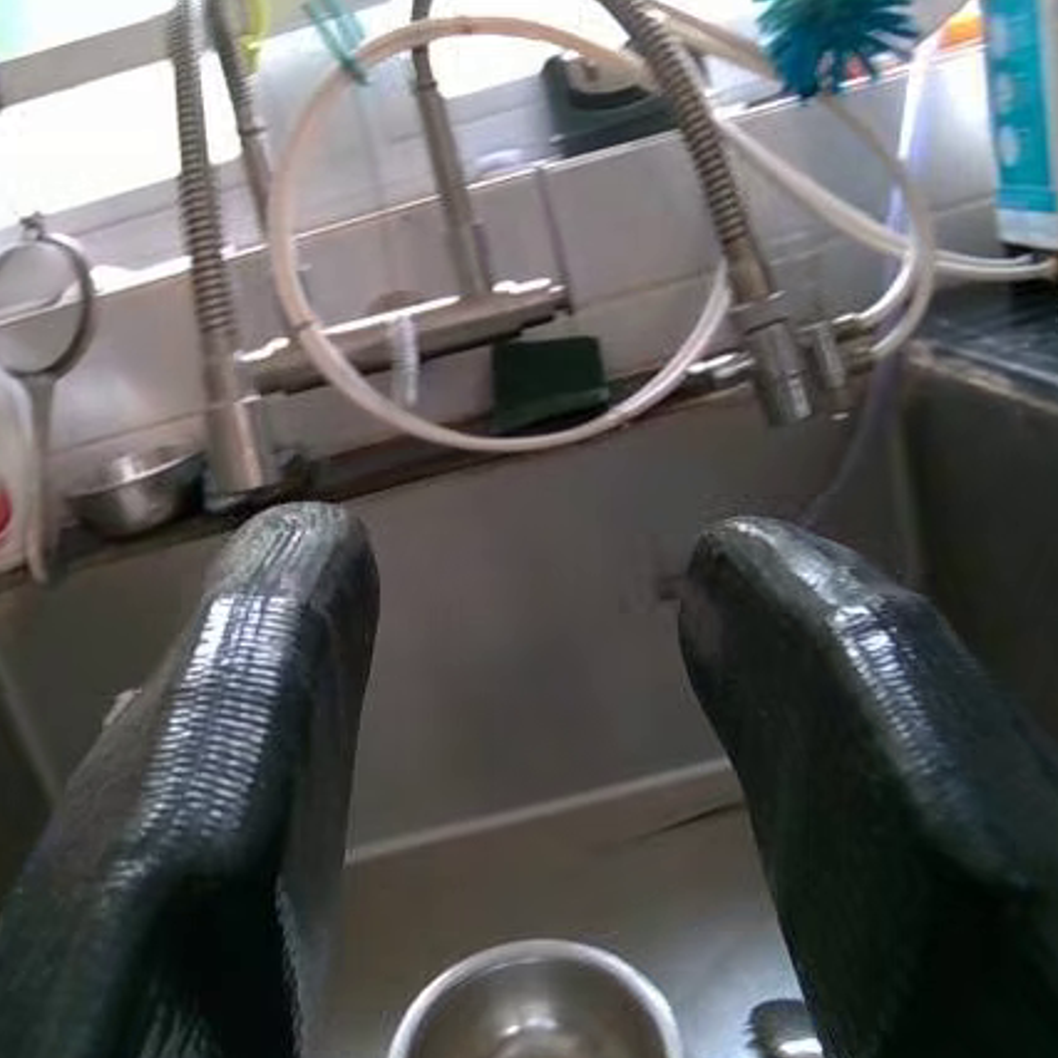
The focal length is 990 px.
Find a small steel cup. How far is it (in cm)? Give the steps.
Position in the image: (535, 1031)
Edge pixels: (406, 1014), (674, 1014)
Apparent size = 674 - 406 = 268 px
Physical size ≈ 11.1 cm
Depth = focal length · physical size / apparent size = 990 · 11.1 / 268 = 41.0 cm
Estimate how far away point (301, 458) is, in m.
0.53
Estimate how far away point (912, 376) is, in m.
0.48
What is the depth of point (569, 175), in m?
0.52
